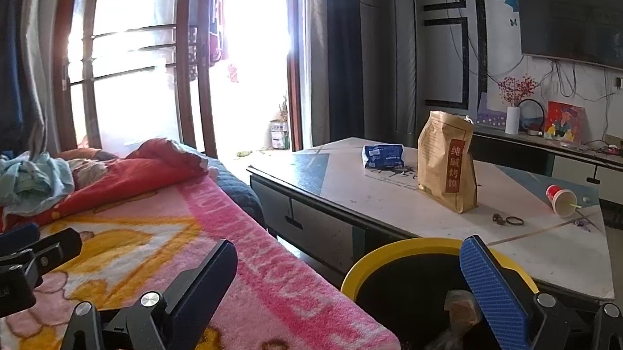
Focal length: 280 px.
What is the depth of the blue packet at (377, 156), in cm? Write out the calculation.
Actual size ≈ 15.7 cm
Endpoints: (362, 156), (402, 156)
Size in pixels = 402 - 362 = 40 px
Depth = focal length * actual size / size in pixels = 280 * 15.7 / 40 = 109.9 cm
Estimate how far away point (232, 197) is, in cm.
77.1
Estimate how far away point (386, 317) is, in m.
0.421
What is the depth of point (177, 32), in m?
1.319
